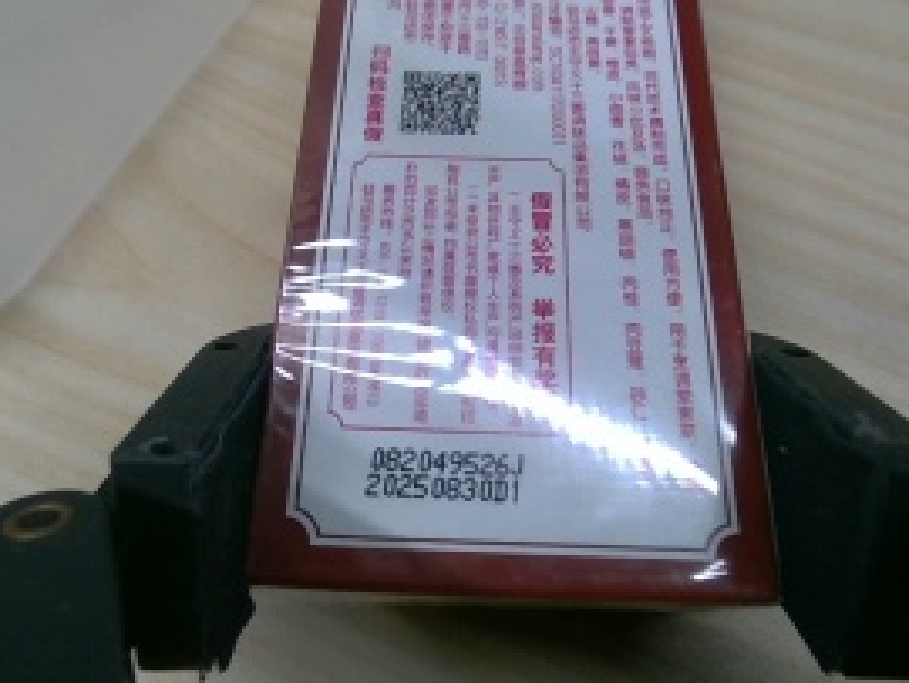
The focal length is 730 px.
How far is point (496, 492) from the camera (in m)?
0.075
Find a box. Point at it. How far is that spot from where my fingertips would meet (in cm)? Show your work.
Where the fingertips would meet: pixel (484, 362), depth ≈ 11.2 cm
Box: pixel (513, 432), depth ≈ 7.7 cm
Ahead = object depth − fingertip depth = 7.7 − 11.2 = -3.5 cm
Right of the fingertips ≈ 0.0 cm
Down from the fingertips ≈ 0.5 cm
Distance = √(ahead² + right² + down²) = √((-3.5)² + 0.0² + 0.5²) = 3.5 cm
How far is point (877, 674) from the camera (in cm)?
6.7
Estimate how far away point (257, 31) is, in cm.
14.5
